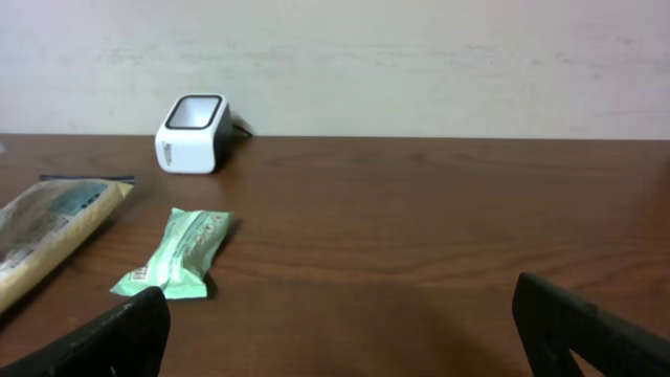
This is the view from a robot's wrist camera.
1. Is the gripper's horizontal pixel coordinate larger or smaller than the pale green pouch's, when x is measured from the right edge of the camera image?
smaller
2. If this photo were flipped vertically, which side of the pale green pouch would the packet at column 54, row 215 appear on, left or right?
left
